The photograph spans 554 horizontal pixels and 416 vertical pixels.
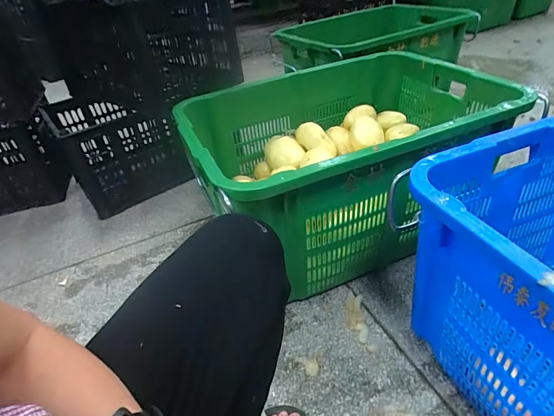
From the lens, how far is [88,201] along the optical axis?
1106 millimetres

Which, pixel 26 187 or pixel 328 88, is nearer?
pixel 328 88

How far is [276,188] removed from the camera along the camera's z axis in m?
0.53

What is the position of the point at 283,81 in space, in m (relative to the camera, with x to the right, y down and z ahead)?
(0.017, -0.333, 0.929)

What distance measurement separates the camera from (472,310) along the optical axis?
0.47m

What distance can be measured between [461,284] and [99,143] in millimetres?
1044

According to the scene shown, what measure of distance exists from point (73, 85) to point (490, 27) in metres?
2.03

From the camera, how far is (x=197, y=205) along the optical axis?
1.07 metres

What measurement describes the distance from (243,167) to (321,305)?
1.455 ft

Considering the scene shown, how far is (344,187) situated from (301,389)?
371 mm

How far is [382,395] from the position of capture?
61.0cm

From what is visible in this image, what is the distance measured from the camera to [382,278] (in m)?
0.81

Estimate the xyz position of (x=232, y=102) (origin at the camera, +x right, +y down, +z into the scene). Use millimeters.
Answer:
(-110, -258, 863)

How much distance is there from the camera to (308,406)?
612 millimetres

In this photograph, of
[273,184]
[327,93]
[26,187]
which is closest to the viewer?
[273,184]

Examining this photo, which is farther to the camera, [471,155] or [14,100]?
[14,100]

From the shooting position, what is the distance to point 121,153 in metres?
1.11

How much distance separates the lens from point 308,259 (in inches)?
26.84

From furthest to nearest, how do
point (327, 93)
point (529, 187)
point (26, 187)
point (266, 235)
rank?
1. point (26, 187)
2. point (327, 93)
3. point (529, 187)
4. point (266, 235)

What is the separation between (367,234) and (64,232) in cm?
86.2

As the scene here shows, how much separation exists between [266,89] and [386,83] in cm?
35.7

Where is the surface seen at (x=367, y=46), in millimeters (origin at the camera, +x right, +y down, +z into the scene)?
(279, -496, 1081)

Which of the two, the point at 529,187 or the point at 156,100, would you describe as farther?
the point at 156,100
